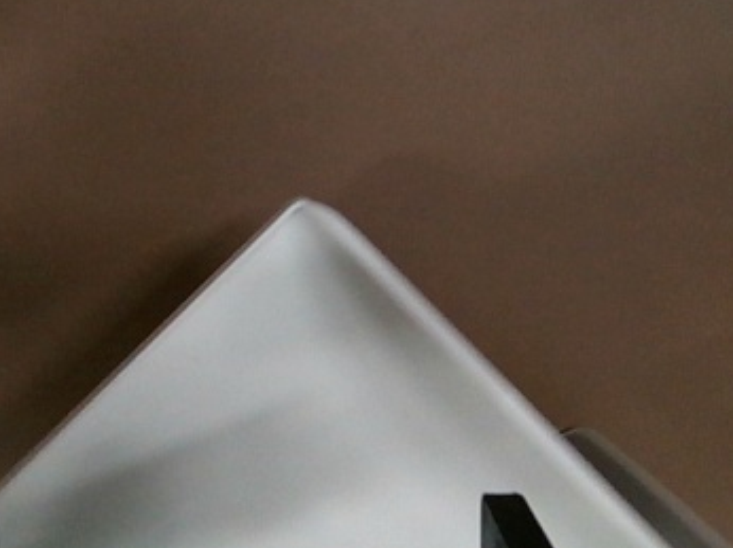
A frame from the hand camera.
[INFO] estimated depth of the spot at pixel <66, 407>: 343 millimeters
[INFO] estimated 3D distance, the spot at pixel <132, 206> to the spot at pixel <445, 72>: 139 millimeters
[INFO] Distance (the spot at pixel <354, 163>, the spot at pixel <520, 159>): 70 millimeters
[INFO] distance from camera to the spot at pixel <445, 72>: 335 millimeters
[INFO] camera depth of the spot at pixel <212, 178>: 329 millimeters
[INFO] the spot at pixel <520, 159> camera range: 350 millimeters
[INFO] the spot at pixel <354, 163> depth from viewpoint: 338 millimeters
